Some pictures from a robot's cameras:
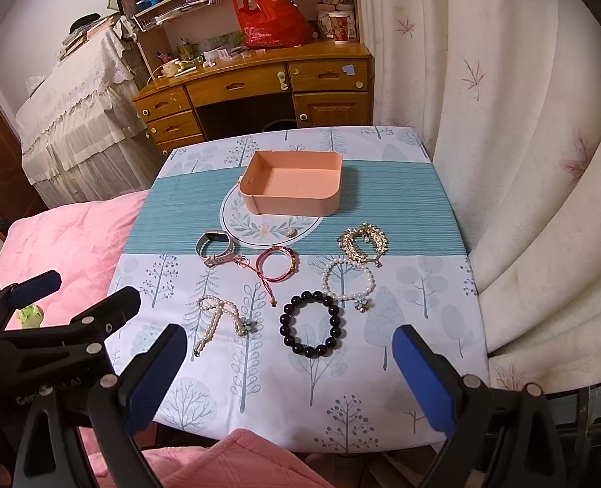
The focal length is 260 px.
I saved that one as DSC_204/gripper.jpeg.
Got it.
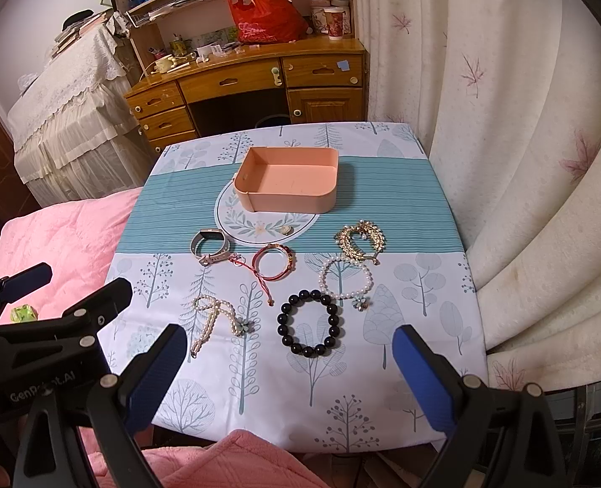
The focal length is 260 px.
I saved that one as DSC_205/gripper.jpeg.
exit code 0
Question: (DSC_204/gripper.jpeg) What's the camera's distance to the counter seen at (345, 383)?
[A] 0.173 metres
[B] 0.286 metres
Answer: [B] 0.286 metres

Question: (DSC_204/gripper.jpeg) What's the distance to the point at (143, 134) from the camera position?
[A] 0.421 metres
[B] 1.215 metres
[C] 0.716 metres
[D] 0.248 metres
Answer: [B] 1.215 metres

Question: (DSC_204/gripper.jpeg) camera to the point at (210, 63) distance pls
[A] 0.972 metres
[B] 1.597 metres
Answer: [A] 0.972 metres

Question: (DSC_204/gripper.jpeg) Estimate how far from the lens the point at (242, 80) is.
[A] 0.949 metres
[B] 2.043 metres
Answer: [A] 0.949 metres

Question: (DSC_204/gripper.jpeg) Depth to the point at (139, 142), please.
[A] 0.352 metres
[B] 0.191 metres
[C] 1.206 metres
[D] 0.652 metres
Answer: [C] 1.206 metres

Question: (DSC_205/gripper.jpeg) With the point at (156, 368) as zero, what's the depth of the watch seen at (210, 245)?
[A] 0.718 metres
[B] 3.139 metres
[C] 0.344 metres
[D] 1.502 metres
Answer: [C] 0.344 metres

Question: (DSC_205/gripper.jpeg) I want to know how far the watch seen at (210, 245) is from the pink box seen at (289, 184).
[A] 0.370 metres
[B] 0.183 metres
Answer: [B] 0.183 metres

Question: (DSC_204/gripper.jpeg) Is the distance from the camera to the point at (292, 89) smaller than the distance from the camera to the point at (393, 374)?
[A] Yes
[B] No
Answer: [B] No

